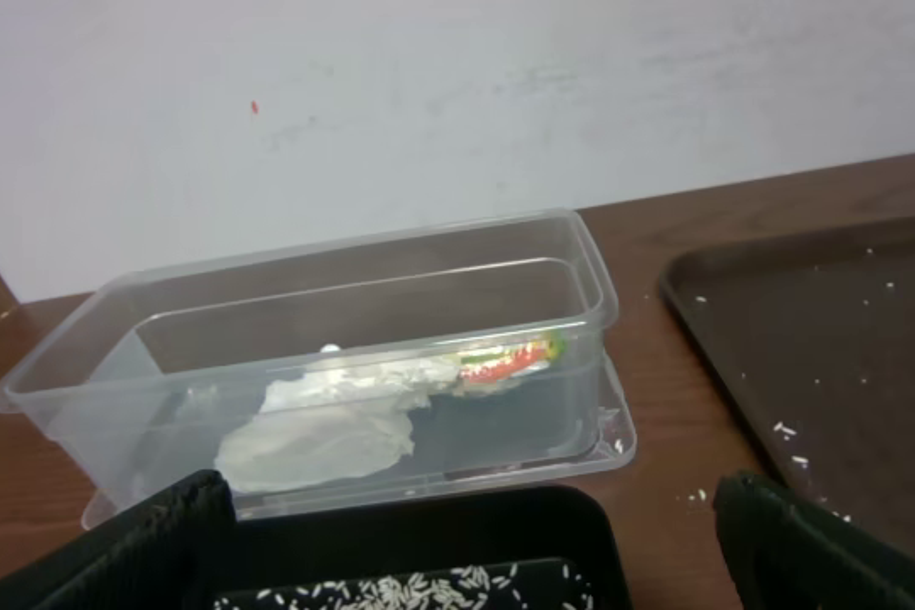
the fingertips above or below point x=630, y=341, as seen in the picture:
below
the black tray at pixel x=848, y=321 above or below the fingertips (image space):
above
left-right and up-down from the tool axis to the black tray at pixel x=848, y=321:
right by 25.5cm and down by 10.0cm
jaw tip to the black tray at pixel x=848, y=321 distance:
37.7cm
